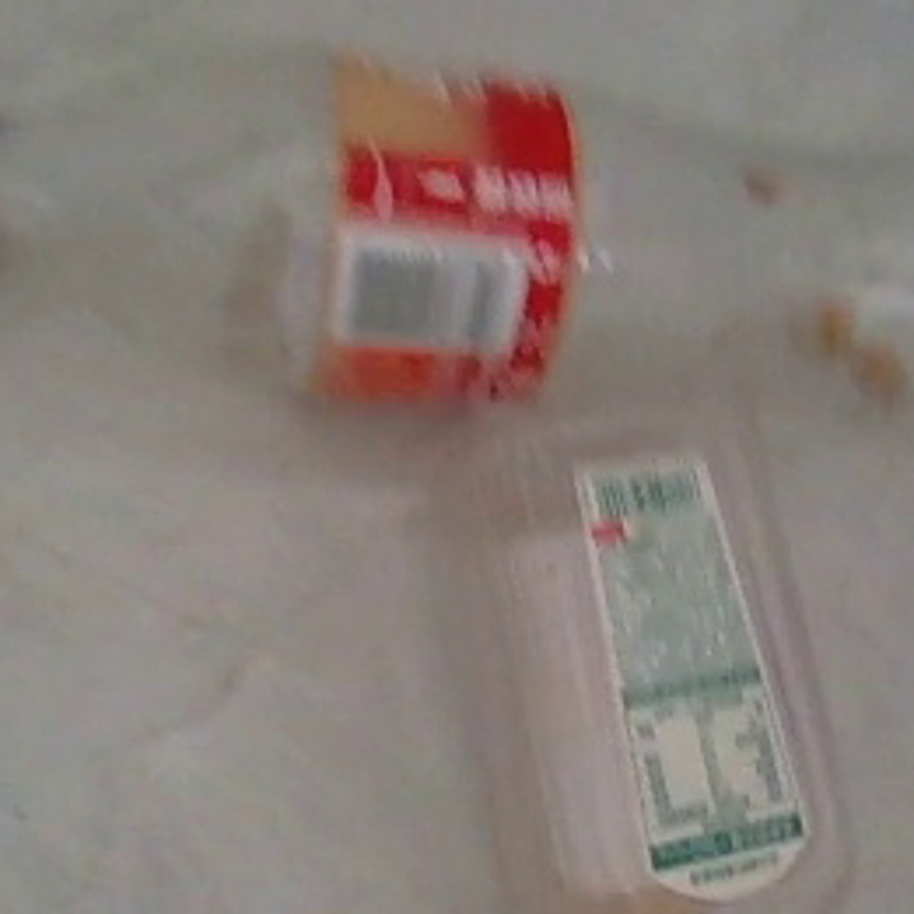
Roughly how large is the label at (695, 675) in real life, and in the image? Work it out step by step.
Real span ≈ 7.7 cm
Opposite edges: (654, 460), (737, 896)
Span in pixels = √((737 - 654)² + (896 - 460)²) = 444 px
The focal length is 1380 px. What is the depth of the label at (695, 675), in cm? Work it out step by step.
Distance = focal length × real span / span in pixels = 1380 × 7.7 / 444 = 23.9 cm
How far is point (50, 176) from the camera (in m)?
0.242
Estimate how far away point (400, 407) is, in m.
0.293
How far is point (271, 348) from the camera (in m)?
0.268
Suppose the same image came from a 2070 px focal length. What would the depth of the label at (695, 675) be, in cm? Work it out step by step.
Distance = focal length × real span / span in pixels = 2070 × 7.7 / 444 = 35.9 cm
